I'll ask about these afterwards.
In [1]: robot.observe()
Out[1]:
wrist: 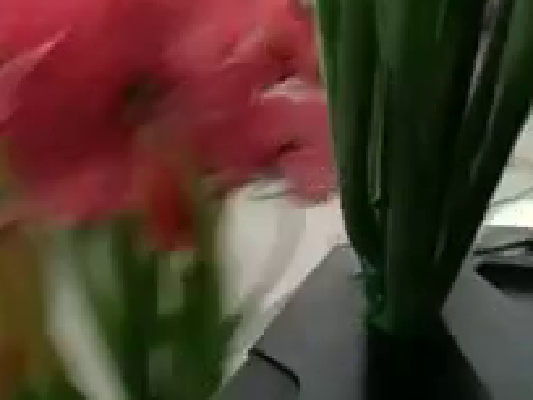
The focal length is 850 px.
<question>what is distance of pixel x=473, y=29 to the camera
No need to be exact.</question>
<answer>75mm.</answer>
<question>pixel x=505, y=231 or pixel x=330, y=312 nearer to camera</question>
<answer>Pixel x=330, y=312 is closer to the camera.</answer>
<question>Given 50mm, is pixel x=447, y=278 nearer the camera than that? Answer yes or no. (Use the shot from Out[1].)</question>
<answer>no</answer>
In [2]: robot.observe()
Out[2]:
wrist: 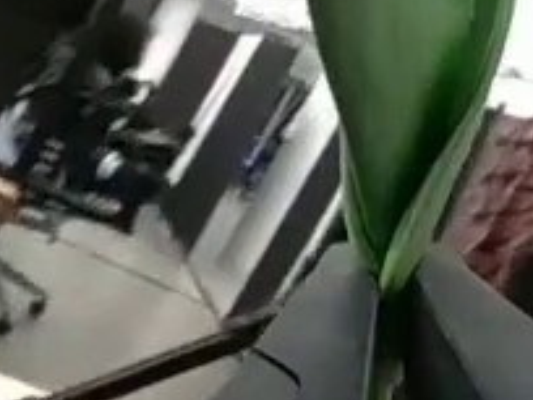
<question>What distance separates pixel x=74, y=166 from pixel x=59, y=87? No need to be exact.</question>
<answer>I get 207mm.</answer>
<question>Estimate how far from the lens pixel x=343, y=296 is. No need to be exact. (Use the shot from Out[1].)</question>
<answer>About 87mm.</answer>
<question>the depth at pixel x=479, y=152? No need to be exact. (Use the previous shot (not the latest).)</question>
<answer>I'd estimate 79mm.</answer>
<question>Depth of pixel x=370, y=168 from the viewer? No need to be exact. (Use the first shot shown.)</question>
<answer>Maybe 82mm.</answer>
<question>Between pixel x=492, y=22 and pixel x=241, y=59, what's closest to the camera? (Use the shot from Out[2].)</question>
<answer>The nearer one is pixel x=492, y=22.</answer>
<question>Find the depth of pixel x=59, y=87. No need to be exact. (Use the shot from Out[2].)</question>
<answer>Estimated at 2015mm.</answer>
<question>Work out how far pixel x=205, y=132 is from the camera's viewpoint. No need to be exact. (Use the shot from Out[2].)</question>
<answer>Maybe 5430mm.</answer>
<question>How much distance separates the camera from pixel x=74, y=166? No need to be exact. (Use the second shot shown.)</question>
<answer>Close to 1948mm.</answer>
